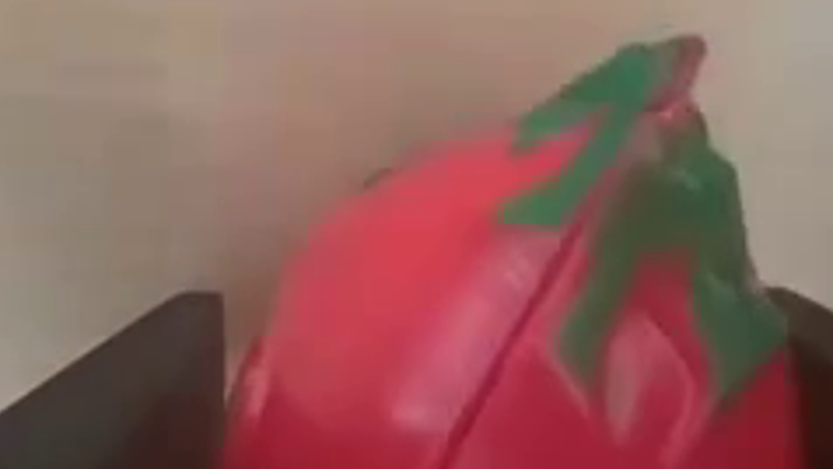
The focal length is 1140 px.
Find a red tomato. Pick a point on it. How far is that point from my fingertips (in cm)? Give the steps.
Where the fingertips would meet: at (495, 326), depth ≈ 10.9 cm
Red tomato: at (505, 449), depth ≈ 7.5 cm
Forward = object depth - fingertip depth = 7.5 - 10.9 = -3.4 cm
Right of the fingertips ≈ -0.3 cm
Down from the fingertips ≈ 0.2 cm
Total distance = sqrt(forward^2 + right^2 + down^2) = sqrt((-3.4)^2 + (-0.3)^2 + 0.2^2) = 3.4 cm
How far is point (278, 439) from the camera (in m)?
0.083
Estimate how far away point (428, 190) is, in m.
0.086
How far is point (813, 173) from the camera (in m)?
0.114
